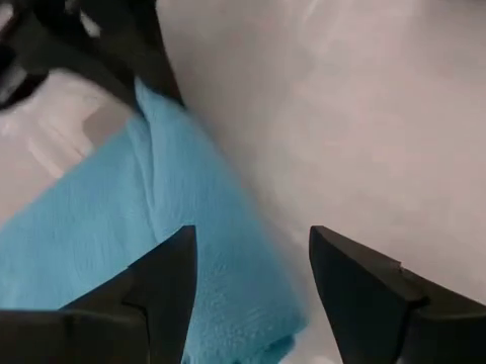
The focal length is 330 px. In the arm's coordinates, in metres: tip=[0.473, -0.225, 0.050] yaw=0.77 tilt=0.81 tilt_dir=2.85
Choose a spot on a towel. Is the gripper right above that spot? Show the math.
Towel: pixel (92, 202)
Where the gripper would land: (299, 256)
Gap right in the image: about -0.136 m
Gap up in the image: about 0.043 m
Image right, in the arm's axes = (cos(yaw), sin(yaw)) = (cos(0.77), sin(0.77)) = (0.718, 0.696)
Image up, in the arm's axes = (-sin(yaw), cos(yaw)) = (-0.696, 0.718)
Move = gap right * image right + gap up * image up = -0.136 * (0.718, 0.696) + 0.043 * (-0.696, 0.718) = (-0.128, -0.064) m
Goal = tip + move = (0.473, -0.225) + (-0.128, -0.064) = (0.345, -0.289) m
Length of the move = sqrt((-0.128)^2 + (-0.064)^2) = 0.143 m
Lined up (within 0.02 m)? 0.143 >= 0.02, so no
